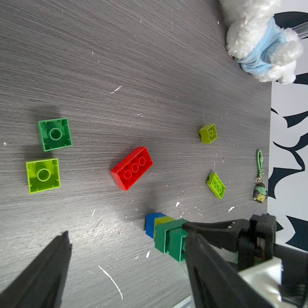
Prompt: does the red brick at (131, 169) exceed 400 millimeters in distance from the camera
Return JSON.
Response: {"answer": false}

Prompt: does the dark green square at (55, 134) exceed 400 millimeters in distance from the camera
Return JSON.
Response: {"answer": false}

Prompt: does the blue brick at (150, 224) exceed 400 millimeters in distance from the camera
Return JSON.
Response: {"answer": false}

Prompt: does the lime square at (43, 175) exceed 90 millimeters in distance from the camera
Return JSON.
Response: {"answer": true}

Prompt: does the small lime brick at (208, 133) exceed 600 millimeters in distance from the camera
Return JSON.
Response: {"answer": false}

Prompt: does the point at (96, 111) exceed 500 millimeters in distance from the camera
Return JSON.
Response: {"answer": false}

